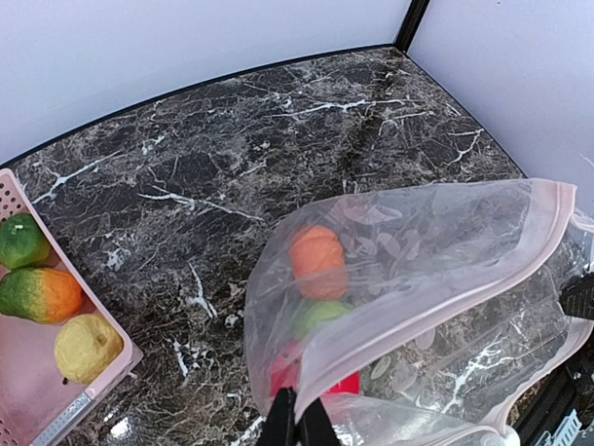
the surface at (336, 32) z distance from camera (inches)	25
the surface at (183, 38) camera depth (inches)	18
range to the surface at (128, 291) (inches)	14
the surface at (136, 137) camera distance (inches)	18
